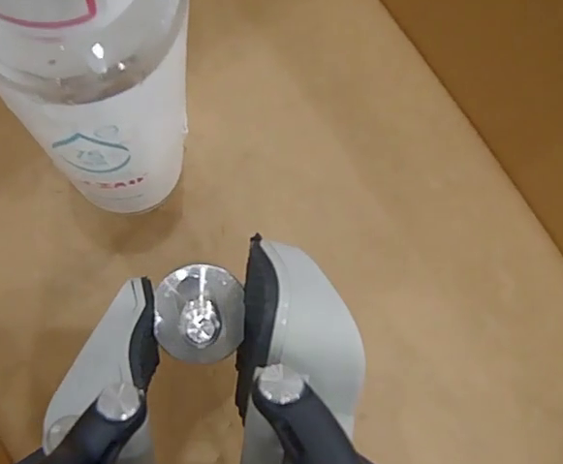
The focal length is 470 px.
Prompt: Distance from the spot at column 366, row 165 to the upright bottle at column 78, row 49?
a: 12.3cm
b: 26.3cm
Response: a

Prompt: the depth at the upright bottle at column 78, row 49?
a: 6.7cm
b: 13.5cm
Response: a

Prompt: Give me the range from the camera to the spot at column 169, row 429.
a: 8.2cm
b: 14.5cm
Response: b

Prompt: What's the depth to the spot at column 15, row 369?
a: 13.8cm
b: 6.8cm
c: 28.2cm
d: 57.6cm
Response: a

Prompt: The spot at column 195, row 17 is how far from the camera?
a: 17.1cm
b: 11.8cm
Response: a

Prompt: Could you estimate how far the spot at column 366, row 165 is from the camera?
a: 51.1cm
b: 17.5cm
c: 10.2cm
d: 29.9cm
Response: b

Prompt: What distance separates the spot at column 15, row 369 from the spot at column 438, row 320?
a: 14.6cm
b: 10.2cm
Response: a

